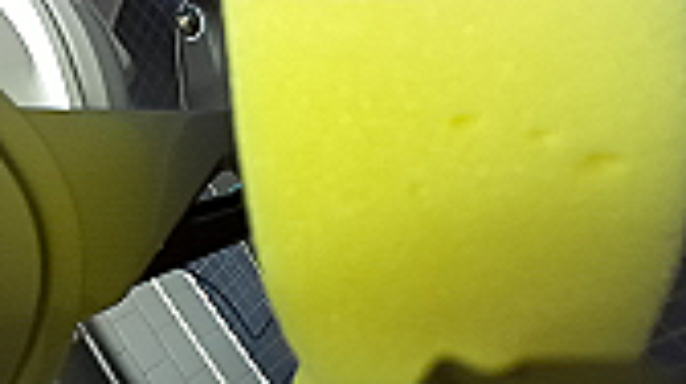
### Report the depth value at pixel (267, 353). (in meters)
roughly 0.627 m

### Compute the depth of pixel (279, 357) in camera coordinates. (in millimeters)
roughly 610 mm

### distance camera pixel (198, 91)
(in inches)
roughly 24.1 in

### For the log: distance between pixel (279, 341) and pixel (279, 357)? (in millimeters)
roughly 28 mm

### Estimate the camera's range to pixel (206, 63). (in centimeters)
roughly 59.0 cm

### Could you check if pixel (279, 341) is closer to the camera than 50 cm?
no

